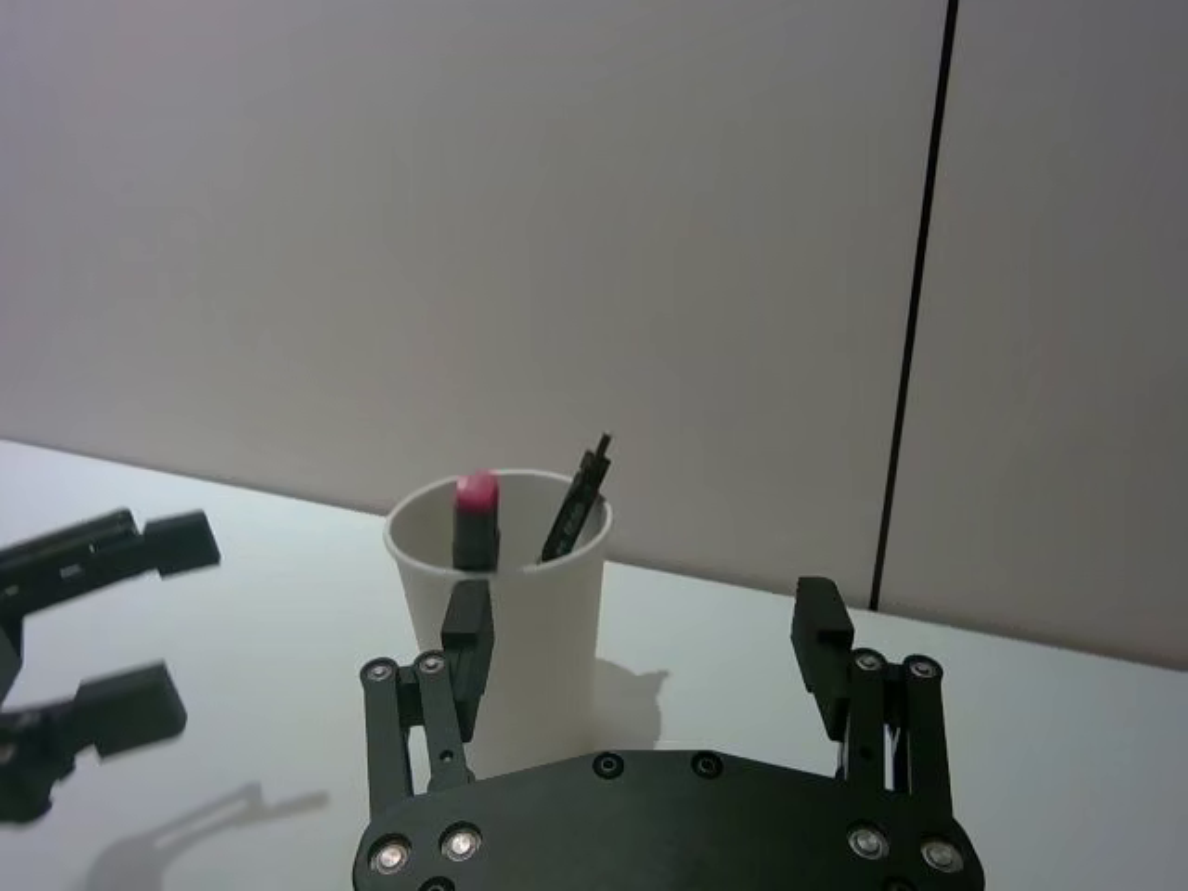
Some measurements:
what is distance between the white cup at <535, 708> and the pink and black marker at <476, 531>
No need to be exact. About 88 mm apart.
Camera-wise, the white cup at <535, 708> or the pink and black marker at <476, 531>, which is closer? The pink and black marker is nearer the lens.
